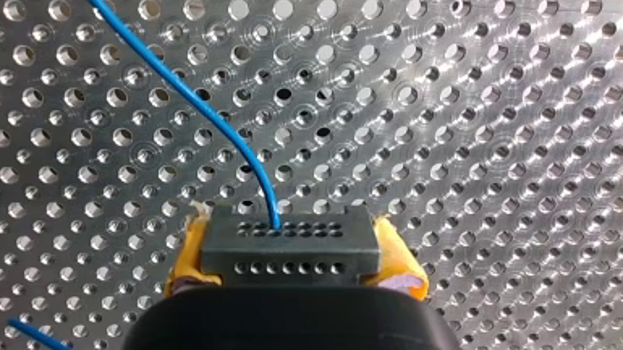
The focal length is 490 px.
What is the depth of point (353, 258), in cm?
11.2
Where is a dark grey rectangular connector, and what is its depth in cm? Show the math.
Location: (321, 251)
Edge pixels: (203, 245), (377, 245)
Apparent size = 377 - 203 = 174 px
Real size ≈ 4.1 cm
Distance = focal length × real size / apparent size = 490 × 4.1 / 174 = 11.5 cm
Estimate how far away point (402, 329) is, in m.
0.074
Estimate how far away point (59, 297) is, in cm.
27.9
